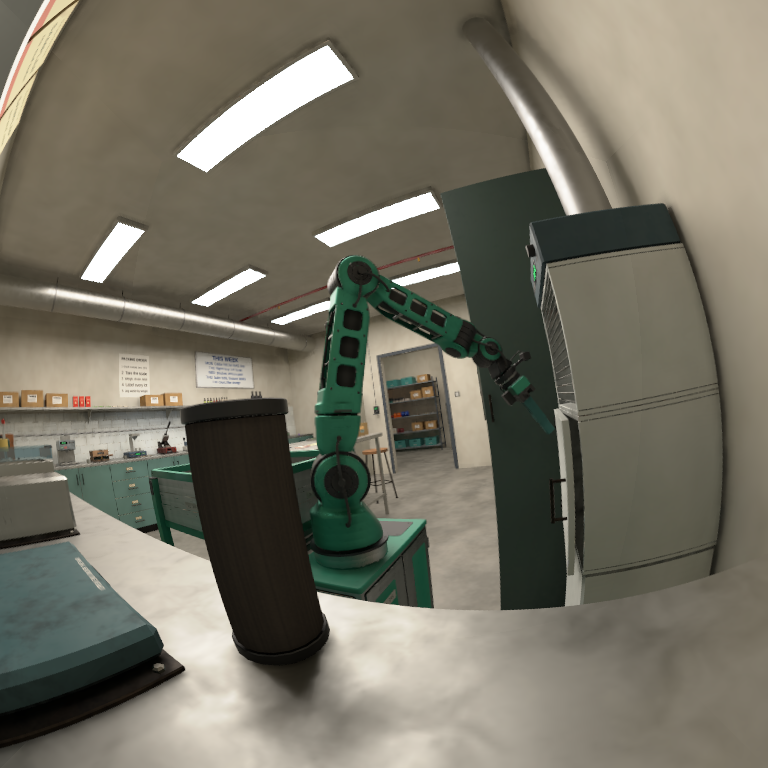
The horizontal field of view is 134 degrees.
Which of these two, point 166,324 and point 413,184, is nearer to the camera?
point 413,184

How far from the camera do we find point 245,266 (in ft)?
10.758

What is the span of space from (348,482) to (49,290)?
377.3 cm

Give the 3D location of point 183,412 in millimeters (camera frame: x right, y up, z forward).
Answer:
(-146, -21, 209)

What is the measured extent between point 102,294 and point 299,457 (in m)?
3.476

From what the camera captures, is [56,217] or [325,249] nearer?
[56,217]

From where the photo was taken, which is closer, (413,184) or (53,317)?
(413,184)

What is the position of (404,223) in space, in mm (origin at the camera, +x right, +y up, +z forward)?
(203, 1588, 2984)

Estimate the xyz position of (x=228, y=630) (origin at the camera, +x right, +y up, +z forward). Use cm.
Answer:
(-14.9, -23.6, 22.7)

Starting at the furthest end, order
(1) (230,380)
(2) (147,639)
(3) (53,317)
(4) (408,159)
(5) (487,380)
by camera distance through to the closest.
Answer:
(1) (230,380)
(3) (53,317)
(4) (408,159)
(5) (487,380)
(2) (147,639)

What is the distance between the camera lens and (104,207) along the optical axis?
164.1 cm

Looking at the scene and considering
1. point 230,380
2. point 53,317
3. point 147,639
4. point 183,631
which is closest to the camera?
point 147,639

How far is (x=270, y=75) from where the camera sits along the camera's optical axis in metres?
1.095

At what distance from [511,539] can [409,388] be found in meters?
7.522

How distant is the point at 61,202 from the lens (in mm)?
1336

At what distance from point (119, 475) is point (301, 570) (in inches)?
153.17

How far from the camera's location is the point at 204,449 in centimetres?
20.2

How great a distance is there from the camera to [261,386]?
6004 mm

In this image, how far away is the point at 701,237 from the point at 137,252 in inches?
149.72

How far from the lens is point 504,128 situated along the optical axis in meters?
1.708

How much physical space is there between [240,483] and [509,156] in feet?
9.214

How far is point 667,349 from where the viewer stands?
547 millimetres

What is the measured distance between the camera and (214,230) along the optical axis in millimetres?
2487
